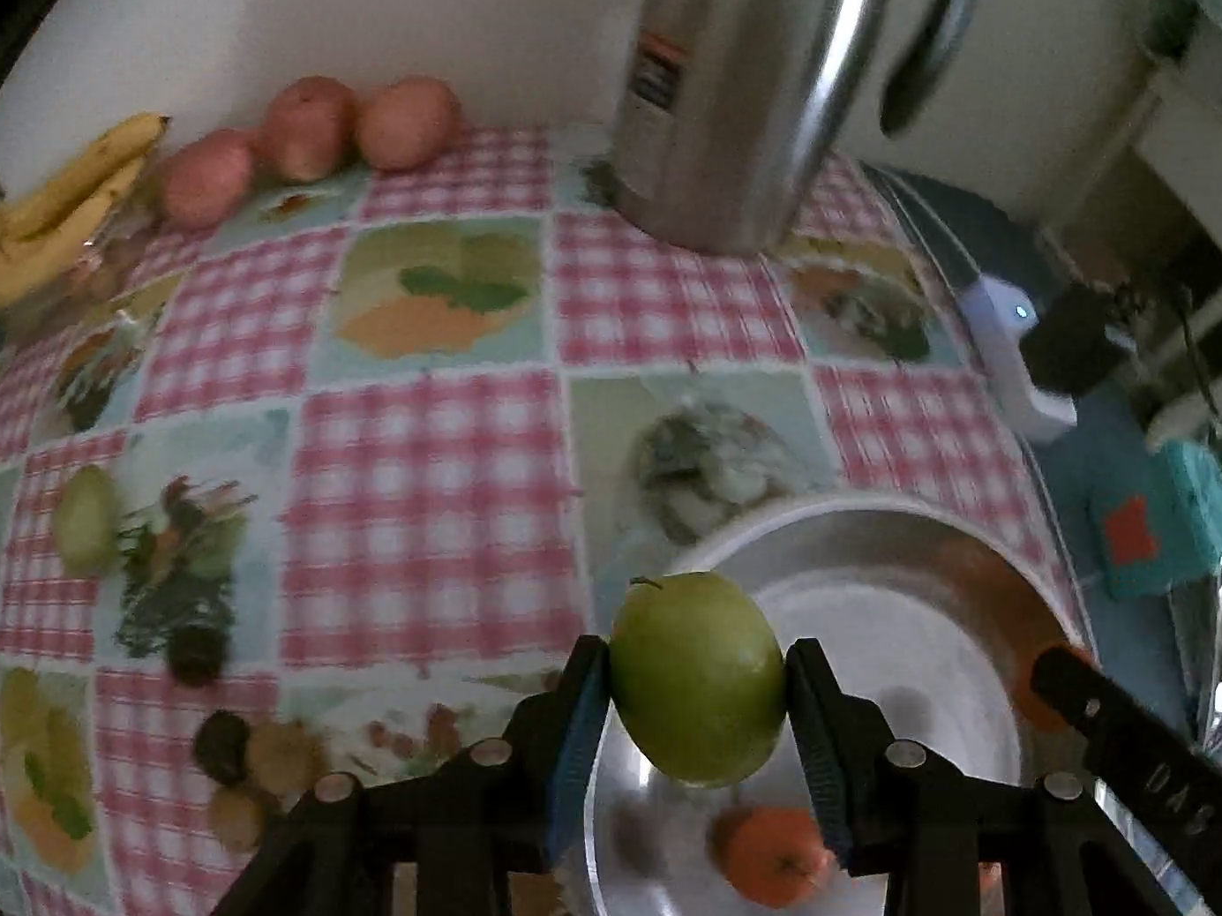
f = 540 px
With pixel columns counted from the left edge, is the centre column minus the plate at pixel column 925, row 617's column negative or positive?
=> negative
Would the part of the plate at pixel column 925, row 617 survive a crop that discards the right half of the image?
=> no
